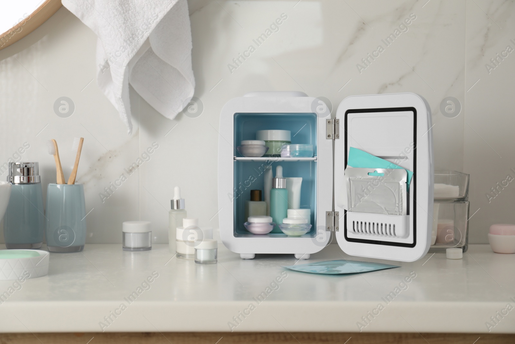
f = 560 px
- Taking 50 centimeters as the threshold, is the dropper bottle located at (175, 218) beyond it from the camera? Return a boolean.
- True
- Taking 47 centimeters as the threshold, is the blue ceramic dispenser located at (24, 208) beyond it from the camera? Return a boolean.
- True
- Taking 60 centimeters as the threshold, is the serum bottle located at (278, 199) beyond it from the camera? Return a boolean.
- True
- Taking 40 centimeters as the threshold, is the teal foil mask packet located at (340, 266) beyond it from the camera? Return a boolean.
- True
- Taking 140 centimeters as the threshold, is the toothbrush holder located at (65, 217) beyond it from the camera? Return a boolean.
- False
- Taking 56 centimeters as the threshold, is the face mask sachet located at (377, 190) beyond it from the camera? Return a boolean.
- True
